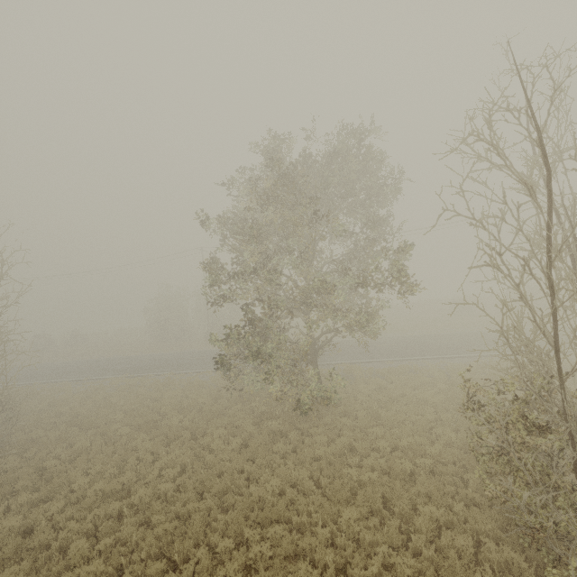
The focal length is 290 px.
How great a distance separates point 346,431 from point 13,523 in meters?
11.6

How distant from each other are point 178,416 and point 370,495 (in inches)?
421

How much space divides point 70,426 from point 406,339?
82.5ft

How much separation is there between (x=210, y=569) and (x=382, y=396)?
35.6 feet

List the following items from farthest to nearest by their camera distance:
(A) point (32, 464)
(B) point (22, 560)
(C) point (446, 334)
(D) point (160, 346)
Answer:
1. (D) point (160, 346)
2. (C) point (446, 334)
3. (A) point (32, 464)
4. (B) point (22, 560)

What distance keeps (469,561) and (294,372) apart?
755cm

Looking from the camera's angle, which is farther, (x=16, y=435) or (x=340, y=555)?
(x=16, y=435)

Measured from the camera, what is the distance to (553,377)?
6.20m

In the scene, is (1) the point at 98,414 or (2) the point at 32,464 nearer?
(2) the point at 32,464

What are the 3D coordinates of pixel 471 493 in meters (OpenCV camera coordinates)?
(5.33, 5.95, 8.38)

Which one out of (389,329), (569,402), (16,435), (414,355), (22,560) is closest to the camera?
(569,402)

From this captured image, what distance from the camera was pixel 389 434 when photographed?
12055 millimetres

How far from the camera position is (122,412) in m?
16.9

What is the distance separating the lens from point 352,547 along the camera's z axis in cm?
729

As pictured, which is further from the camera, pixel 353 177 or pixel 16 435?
pixel 16 435

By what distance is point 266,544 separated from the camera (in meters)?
7.30

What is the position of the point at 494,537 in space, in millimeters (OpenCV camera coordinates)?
(5213, 6308, 7301)

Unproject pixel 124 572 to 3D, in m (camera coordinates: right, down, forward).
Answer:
(-4.28, 7.44, 7.54)

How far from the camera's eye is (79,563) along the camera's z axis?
24.6ft

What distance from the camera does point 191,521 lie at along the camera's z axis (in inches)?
324

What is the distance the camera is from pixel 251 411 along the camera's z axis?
1554 centimetres
